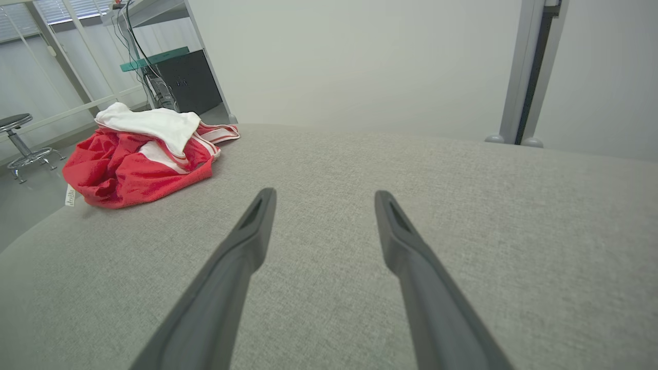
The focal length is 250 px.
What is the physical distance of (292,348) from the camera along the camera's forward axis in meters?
0.148

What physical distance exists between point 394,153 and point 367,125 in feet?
1.352

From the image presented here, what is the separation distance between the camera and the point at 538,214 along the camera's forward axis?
0.633 feet

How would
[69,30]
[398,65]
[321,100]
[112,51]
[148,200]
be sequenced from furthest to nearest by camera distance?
1. [112,51]
2. [69,30]
3. [321,100]
4. [398,65]
5. [148,200]

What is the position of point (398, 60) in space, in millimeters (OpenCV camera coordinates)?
(163, -281, 572)

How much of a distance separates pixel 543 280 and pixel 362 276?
113mm

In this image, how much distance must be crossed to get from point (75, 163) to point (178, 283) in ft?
0.986

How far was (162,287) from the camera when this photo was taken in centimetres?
20.6

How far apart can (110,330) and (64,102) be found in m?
2.853

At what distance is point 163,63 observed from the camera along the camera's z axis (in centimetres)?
168.3

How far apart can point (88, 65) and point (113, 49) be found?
0.842 ft

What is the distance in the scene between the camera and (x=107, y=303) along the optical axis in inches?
8.14

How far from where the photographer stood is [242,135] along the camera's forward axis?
48.8 centimetres

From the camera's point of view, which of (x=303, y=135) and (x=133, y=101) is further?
(x=133, y=101)

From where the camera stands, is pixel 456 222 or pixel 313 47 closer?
pixel 456 222

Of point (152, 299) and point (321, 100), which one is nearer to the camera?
point (152, 299)

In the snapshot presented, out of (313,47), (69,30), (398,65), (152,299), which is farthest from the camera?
(69,30)

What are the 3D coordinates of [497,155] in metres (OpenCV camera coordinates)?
(0.194, -0.031, 0.281)

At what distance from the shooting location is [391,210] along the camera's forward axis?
0.093 meters

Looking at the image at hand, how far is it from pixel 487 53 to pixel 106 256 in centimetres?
67.1

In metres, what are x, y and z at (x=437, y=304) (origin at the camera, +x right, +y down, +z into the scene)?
(0.028, 0.031, 0.062)

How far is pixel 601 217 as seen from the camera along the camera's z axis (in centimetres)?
18.0

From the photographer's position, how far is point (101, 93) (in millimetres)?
2200
